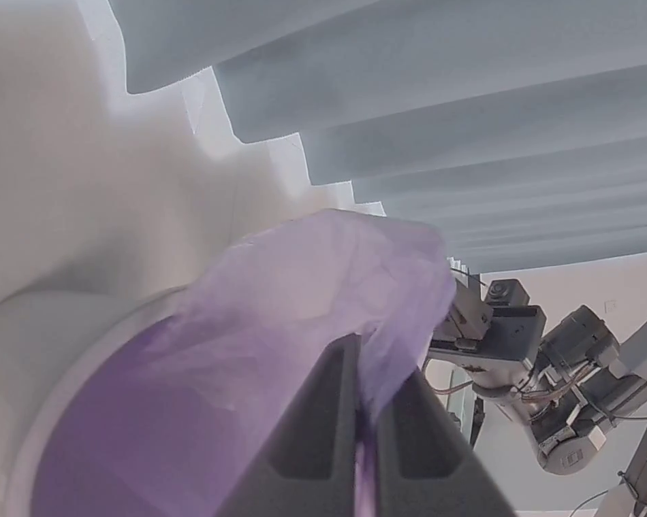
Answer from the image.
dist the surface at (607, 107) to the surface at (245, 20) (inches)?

about 19.4 inches

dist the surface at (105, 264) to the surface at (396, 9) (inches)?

about 16.1 inches

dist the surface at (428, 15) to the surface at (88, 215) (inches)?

about 16.1 inches

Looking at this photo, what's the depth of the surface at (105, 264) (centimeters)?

about 35.7 centimeters

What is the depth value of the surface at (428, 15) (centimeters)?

about 28.2 centimeters

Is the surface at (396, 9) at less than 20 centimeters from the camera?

no

